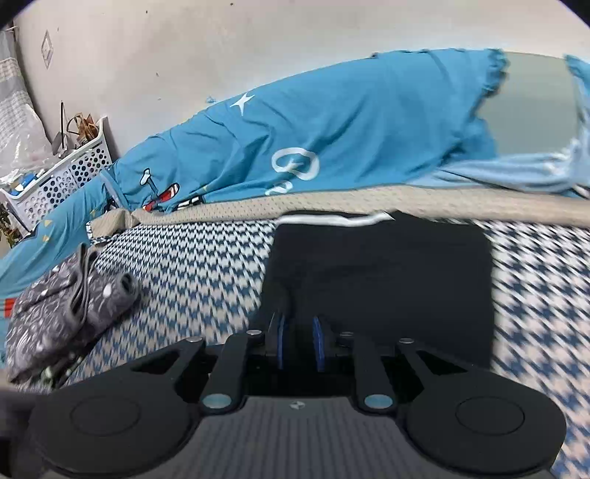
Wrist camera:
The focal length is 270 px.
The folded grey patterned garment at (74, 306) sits 26 cm from the camera.
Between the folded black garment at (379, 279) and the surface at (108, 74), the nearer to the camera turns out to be the folded black garment at (379, 279).
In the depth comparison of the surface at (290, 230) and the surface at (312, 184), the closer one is the surface at (290, 230).
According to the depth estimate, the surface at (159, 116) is 55 cm from the camera.
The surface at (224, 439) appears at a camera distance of 4 cm.
